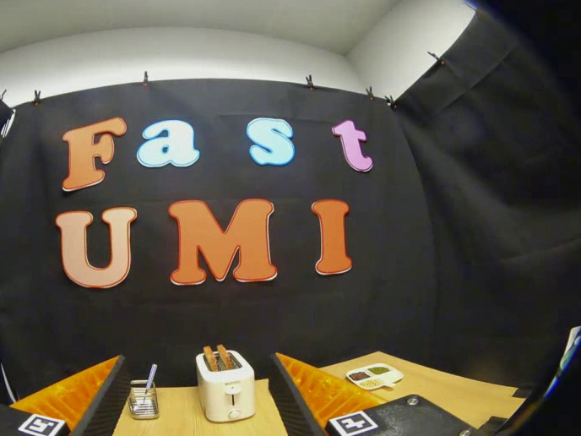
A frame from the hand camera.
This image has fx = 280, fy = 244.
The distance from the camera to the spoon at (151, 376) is 493 millimetres.
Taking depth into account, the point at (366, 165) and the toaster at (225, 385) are 1117 millimetres apart.
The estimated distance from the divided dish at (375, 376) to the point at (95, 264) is 950 millimetres.
